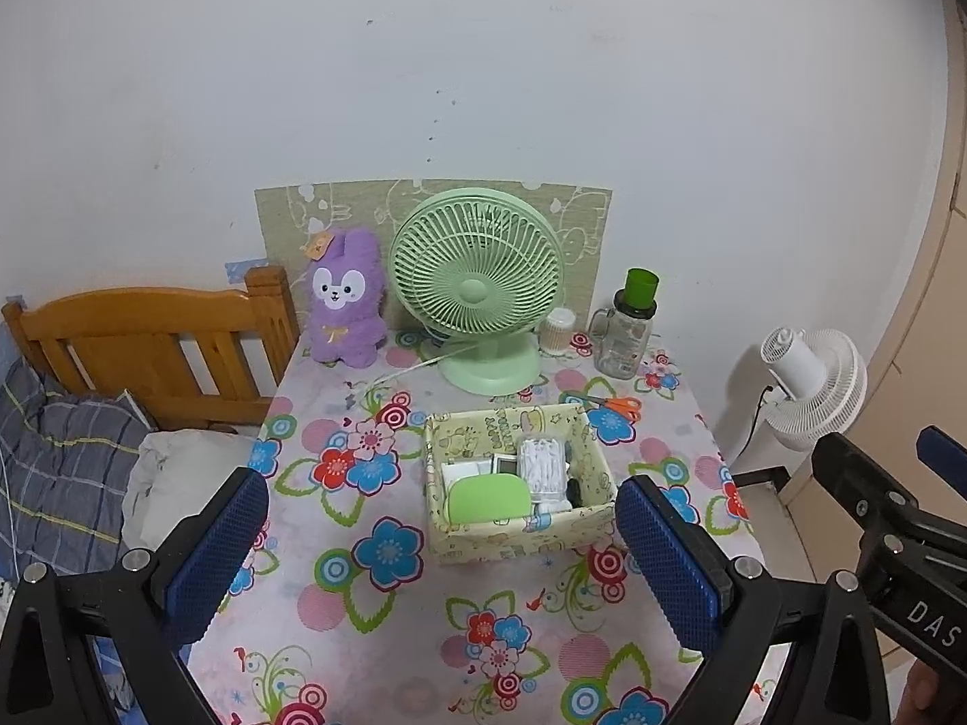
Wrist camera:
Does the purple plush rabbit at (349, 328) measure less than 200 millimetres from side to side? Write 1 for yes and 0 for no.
1
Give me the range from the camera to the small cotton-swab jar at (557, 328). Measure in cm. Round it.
roughly 69 centimetres
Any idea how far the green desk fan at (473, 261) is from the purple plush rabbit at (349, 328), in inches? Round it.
roughly 11 inches
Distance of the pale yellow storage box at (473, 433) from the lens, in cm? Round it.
roughly 51 centimetres
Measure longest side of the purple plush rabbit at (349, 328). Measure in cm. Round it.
roughly 22 centimetres
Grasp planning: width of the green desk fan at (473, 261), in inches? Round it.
roughly 9 inches
